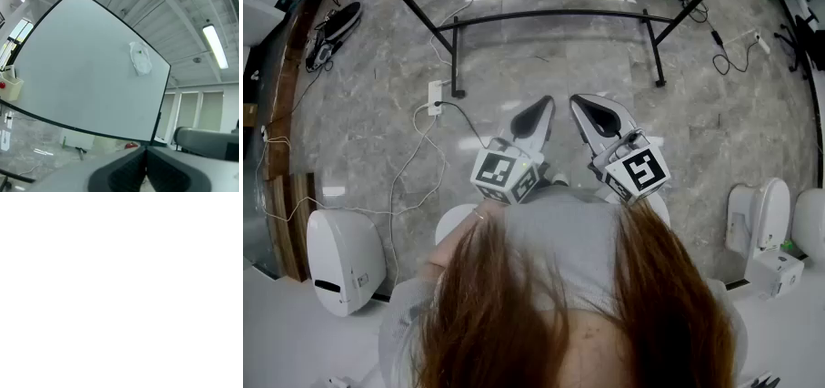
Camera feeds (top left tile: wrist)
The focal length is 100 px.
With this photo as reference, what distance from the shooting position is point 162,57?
92.4cm

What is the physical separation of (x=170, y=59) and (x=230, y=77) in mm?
1773

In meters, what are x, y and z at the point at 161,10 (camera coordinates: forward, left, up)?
(1.285, -0.623, 1.443)

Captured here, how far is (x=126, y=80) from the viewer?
72.6cm

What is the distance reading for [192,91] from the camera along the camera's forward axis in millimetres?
2907

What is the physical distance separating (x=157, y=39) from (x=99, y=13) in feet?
5.81

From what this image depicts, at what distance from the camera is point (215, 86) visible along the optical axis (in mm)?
2156

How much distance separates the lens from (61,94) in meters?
0.53

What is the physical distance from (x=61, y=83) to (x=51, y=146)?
60.53 inches

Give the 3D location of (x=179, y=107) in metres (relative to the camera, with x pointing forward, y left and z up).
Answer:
(3.214, -2.181, -0.416)

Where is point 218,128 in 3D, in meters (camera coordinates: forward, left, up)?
(1.834, -2.637, -0.906)

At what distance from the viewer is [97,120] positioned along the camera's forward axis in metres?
0.62

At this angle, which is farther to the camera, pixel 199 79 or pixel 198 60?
pixel 199 79

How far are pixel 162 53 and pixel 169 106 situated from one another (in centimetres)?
215.8

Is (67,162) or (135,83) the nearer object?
(135,83)

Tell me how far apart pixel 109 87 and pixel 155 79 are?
0.45 m

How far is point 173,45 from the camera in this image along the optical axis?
6.166 feet

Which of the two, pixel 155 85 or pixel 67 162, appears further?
pixel 67 162

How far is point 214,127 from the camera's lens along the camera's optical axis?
194.5 cm

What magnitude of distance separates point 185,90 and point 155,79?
306.1 cm

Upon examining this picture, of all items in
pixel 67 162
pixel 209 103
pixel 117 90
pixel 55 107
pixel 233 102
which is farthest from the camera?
pixel 209 103

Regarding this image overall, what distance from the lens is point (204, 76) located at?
2.30 metres

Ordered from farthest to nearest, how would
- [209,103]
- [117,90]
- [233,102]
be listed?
[209,103]
[233,102]
[117,90]
